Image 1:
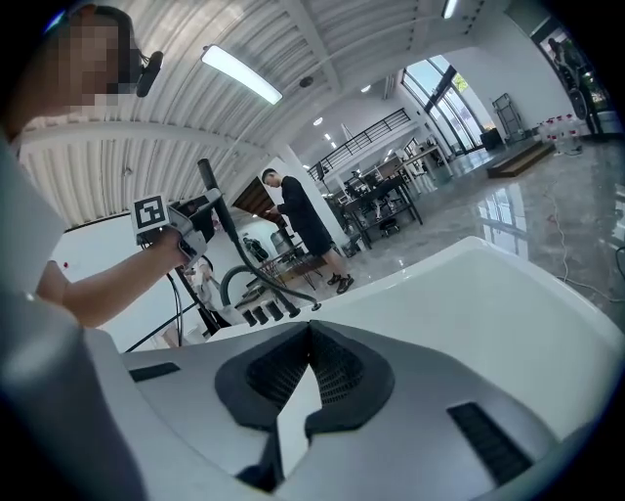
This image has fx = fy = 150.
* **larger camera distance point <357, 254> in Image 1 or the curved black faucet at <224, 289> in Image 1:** Point <357, 254> in Image 1.
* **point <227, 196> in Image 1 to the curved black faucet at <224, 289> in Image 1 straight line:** 4.03m.
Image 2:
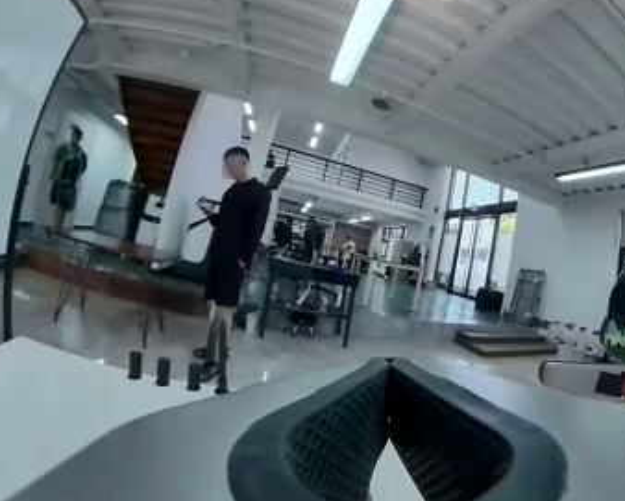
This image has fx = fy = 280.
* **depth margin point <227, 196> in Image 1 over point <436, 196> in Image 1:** 1.50m.
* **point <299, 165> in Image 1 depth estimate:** 2.77m.
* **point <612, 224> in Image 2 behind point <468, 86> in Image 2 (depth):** 0.75m.
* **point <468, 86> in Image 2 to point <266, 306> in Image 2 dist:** 3.15m.
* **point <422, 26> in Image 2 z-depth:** 1.66m.
